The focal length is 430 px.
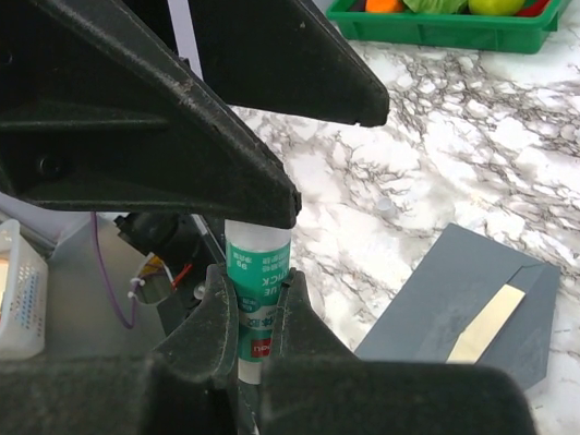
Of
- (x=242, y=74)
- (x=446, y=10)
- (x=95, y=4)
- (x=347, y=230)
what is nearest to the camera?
(x=95, y=4)

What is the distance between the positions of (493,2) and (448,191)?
10.89 inches

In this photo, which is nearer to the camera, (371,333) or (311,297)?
(371,333)

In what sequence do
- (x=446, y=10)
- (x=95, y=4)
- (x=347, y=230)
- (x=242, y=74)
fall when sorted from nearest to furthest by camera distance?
1. (x=95, y=4)
2. (x=242, y=74)
3. (x=347, y=230)
4. (x=446, y=10)

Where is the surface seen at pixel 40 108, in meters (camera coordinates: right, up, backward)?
(-0.064, 0.028, -0.109)

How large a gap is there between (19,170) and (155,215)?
0.473 m

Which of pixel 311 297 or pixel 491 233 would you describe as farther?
pixel 311 297

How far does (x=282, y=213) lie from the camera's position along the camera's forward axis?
0.101 m

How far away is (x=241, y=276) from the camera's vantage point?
0.123 metres

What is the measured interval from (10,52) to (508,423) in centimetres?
12.4

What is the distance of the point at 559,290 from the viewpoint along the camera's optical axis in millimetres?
419

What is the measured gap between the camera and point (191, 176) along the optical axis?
104mm

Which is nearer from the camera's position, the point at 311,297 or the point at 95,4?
the point at 95,4

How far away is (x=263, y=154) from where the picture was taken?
0.098 m

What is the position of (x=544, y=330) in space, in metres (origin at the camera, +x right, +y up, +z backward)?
(0.231, -0.103, -0.388)

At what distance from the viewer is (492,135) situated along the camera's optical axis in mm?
552

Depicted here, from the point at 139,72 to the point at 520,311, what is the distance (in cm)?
43.7

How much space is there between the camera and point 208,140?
94 millimetres

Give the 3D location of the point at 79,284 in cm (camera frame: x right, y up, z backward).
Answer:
(-37.0, -11.7, -74.0)

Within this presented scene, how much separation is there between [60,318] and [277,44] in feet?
2.356

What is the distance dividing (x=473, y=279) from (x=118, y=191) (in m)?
0.427

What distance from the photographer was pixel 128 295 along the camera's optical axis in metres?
0.670

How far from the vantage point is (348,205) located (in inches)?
23.16
